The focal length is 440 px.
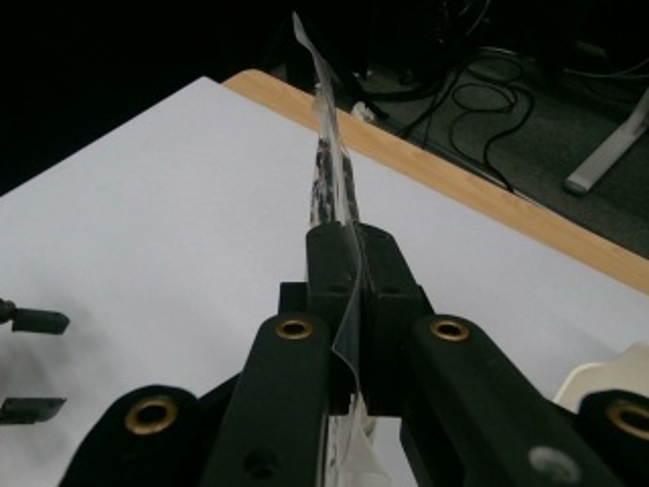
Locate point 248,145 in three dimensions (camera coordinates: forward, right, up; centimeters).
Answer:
(54.9, -9.5, 12.3)

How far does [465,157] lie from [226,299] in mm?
1196

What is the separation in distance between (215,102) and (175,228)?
22.4cm

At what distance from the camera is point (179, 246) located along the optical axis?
1.499 feet

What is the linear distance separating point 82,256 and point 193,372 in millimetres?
191

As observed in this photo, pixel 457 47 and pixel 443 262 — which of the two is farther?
pixel 457 47

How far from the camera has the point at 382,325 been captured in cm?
8.0

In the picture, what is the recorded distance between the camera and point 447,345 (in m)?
0.068

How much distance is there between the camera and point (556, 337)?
0.380 meters

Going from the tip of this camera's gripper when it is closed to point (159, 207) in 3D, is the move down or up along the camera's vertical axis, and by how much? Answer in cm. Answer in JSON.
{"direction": "up", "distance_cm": 4.7}

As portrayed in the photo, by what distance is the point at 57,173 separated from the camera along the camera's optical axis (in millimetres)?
534

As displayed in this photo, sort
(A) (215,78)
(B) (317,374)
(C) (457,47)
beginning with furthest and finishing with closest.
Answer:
(C) (457,47)
(A) (215,78)
(B) (317,374)

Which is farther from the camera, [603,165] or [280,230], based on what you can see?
[603,165]

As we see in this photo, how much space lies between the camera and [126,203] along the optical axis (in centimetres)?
49.8

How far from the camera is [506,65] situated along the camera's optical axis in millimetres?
1717

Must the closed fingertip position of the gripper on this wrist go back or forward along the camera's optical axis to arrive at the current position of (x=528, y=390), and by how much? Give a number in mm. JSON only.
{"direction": "back", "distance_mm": 54}

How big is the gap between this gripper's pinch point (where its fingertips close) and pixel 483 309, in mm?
321

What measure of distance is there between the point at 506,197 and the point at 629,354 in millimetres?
246

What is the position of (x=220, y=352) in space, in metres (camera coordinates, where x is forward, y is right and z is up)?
(0.385, -0.092, -0.095)

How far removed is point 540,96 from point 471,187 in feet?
4.346

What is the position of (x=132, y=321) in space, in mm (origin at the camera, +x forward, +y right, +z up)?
(406, -180, -73)

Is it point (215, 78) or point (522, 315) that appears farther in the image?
point (215, 78)

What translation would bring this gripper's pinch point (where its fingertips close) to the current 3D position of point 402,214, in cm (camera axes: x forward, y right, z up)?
(35.6, 7.7, 3.8)

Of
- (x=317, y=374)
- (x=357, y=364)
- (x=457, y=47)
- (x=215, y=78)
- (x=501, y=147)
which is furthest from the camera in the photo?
(x=457, y=47)

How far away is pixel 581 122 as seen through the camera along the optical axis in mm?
1507

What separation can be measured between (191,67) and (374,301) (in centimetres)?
131.7

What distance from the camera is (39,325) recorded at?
356 millimetres
